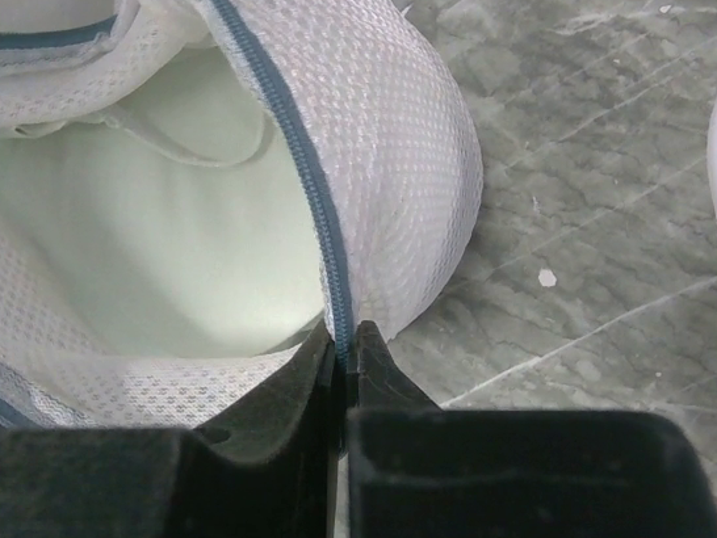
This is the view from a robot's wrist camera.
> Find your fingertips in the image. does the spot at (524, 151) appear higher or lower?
higher
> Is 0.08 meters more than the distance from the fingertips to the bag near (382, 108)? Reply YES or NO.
YES
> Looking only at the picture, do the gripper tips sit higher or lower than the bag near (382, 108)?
lower
